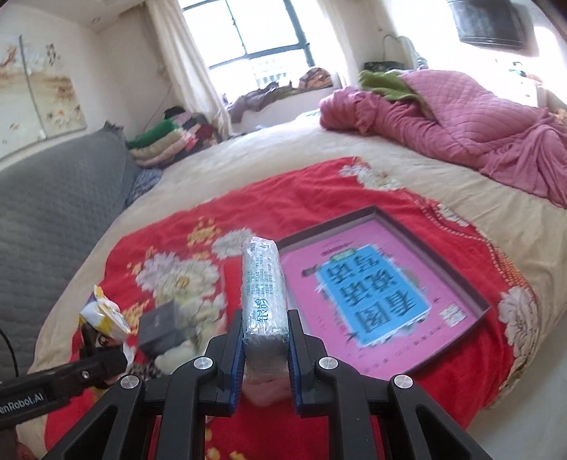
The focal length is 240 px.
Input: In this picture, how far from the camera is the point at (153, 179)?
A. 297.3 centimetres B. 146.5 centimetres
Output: B.
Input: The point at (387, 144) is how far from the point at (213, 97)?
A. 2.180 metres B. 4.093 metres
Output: A.
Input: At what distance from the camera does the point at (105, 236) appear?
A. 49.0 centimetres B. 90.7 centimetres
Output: B.
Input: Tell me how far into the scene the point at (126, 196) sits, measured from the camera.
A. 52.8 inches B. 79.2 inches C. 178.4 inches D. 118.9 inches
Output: A.
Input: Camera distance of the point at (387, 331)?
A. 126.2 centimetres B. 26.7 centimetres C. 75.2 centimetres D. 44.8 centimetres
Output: B.
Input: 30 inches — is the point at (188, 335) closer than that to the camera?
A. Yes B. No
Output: A.
